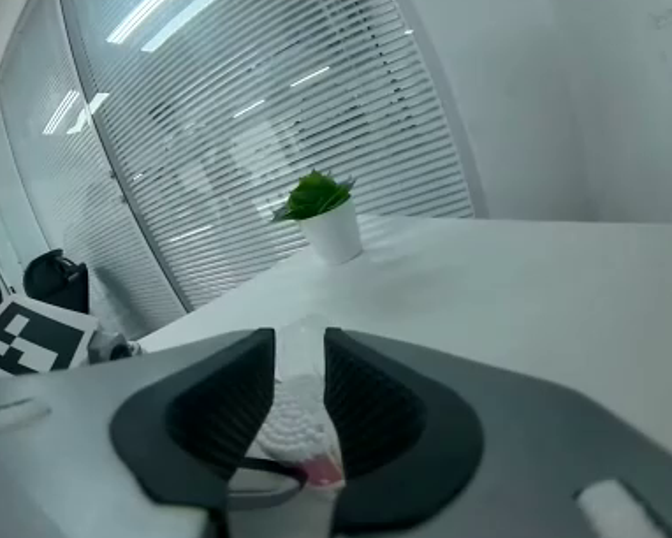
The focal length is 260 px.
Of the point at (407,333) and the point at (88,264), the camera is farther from the point at (88,264).
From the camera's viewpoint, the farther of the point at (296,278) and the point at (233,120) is the point at (233,120).
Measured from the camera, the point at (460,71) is 44.8 centimetres away.
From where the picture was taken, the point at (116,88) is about 59.1 centimetres away.
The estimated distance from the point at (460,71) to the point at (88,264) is 181.7 centimetres.
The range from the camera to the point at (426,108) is 52.1 centimetres.
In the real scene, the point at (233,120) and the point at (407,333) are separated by 67.2 centimetres, point to point.
